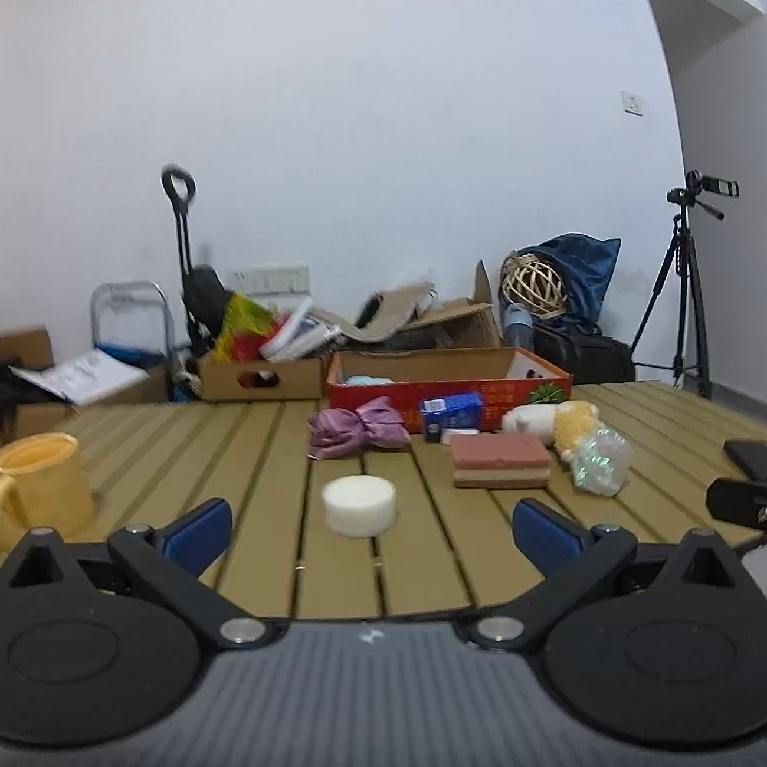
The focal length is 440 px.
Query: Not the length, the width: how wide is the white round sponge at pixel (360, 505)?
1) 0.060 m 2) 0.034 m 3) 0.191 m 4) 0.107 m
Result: 1
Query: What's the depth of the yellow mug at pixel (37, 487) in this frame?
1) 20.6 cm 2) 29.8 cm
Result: 2
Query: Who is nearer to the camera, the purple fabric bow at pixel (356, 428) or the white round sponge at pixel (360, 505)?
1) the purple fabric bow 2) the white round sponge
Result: 2
